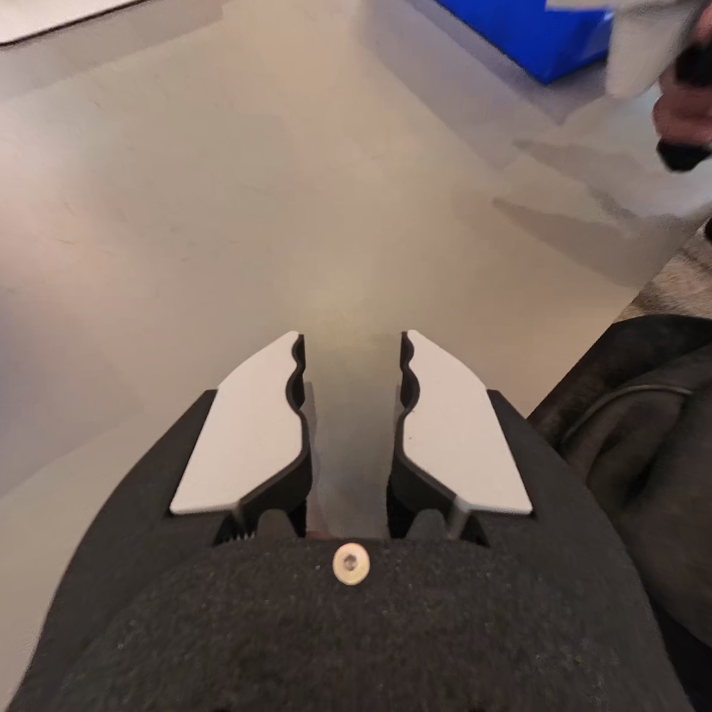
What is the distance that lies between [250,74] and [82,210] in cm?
17.9

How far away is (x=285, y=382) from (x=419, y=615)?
66mm

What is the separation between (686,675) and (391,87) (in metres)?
0.41

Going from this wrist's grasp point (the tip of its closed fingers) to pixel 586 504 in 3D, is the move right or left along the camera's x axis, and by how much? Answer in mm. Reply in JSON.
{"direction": "right", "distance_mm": 48}

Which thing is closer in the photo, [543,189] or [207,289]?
[207,289]

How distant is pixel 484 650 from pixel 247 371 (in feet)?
0.28

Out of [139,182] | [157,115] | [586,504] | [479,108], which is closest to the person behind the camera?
[586,504]

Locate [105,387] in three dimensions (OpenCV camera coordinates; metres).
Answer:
(-0.135, 0.017, 0.162)

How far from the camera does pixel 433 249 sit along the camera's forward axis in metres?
0.20

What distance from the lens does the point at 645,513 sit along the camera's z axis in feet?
0.55

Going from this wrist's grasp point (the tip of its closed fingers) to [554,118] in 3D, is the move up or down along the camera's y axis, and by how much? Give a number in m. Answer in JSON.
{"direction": "up", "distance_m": 0.192}

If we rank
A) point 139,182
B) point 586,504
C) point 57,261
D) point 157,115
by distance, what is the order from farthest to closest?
point 157,115
point 139,182
point 57,261
point 586,504

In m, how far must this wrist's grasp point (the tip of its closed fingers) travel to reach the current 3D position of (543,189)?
0.20

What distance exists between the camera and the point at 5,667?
0.12 metres

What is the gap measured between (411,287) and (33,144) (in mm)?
291

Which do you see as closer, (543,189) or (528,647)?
(528,647)

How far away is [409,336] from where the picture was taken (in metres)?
0.12

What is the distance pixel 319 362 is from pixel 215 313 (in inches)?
2.76

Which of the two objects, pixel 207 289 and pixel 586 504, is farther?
pixel 207 289

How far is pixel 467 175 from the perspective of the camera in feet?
0.74

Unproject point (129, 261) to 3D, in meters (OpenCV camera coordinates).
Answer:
(-0.142, -0.059, 0.188)

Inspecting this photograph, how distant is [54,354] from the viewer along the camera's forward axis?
166 mm

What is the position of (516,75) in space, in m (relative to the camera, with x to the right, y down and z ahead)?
(0.145, -0.255, 0.271)

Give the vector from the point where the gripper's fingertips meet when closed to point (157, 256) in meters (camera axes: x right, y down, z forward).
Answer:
(-0.126, -0.054, 0.047)

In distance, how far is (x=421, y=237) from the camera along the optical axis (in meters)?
0.21

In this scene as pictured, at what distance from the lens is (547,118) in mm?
253

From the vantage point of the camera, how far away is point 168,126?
9.01 inches
